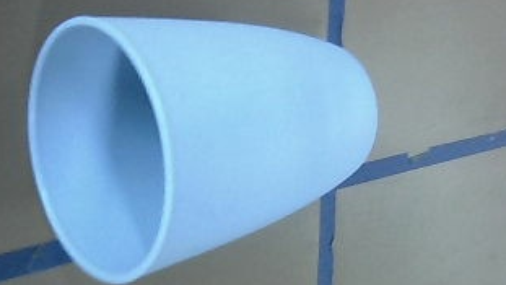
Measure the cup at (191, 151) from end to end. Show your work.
Physical size ≈ 12.4 cm
Edges: (30, 147), (365, 157)
Apparent size = √((365 - 30)² + (157 - 147)²) = 335 px
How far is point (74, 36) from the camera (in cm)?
23.7
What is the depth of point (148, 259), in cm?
21.9
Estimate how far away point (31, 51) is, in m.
0.252
